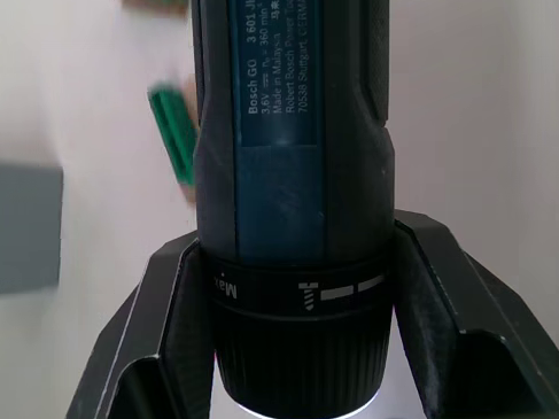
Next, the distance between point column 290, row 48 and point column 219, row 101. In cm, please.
1.4 cm

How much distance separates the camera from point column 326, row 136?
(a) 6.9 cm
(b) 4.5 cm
a

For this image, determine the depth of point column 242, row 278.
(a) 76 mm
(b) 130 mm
a

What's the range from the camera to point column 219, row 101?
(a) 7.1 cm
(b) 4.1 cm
a

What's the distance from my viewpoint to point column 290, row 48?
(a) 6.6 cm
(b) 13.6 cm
a

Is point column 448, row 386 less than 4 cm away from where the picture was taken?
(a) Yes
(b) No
b

